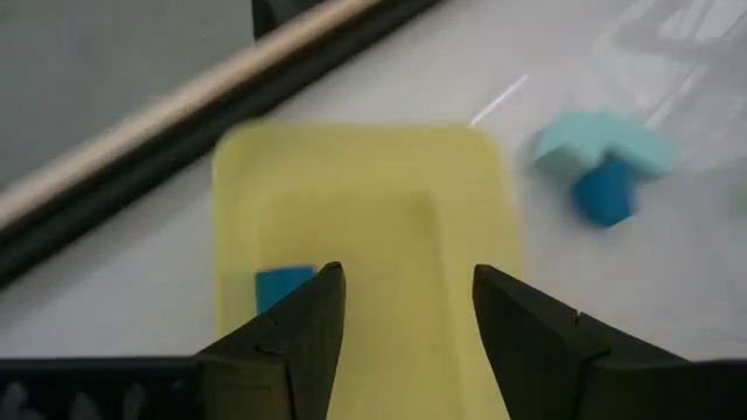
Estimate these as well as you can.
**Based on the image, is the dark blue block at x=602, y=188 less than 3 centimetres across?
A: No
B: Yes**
A

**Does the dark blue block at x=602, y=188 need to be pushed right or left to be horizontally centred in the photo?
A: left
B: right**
A

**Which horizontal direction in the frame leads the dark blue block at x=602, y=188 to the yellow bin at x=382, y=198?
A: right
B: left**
B

